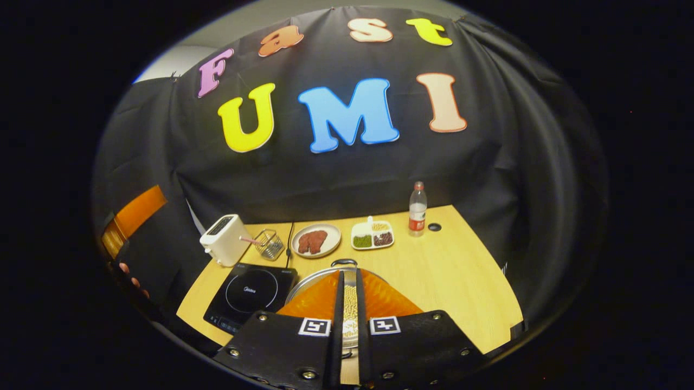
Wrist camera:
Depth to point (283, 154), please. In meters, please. 0.667
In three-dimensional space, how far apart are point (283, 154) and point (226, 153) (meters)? 0.293
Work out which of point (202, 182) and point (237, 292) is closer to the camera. point (237, 292)
